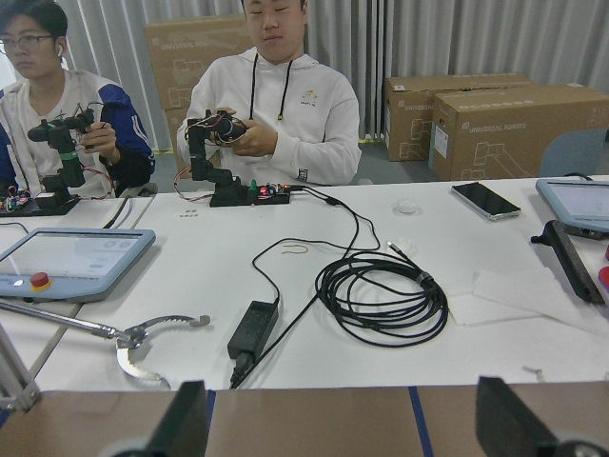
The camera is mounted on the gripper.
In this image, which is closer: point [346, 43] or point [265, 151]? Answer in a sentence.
That's point [265, 151].
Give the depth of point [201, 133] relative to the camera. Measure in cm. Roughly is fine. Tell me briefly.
About 108 cm from the camera.
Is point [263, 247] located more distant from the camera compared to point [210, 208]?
No.
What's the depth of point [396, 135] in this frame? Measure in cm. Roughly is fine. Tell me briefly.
295 cm, roughly.
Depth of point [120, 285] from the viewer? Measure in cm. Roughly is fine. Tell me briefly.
84 cm, roughly.
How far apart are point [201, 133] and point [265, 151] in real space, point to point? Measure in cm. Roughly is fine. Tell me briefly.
23 cm
